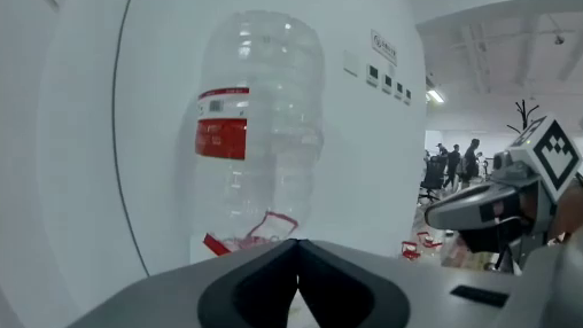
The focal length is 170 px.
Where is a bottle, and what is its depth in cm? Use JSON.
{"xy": [258, 143], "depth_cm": 24.2}
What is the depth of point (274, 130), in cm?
24.9
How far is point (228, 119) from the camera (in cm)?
23.2
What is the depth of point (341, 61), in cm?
63.1
